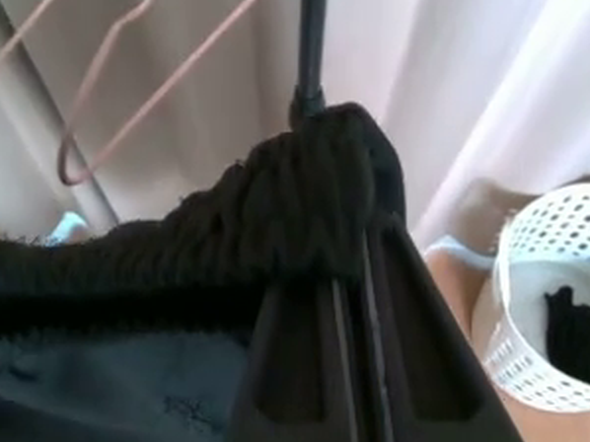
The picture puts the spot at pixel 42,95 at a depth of 36.0 in.
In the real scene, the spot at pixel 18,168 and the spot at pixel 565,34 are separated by 36.5 in, point to point.
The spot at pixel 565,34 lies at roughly 29.0 in from the camera.
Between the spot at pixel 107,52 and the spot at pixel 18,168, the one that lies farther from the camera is the spot at pixel 18,168.
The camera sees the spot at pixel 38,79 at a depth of 34.8 in.
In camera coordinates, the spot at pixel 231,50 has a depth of 33.8 in.
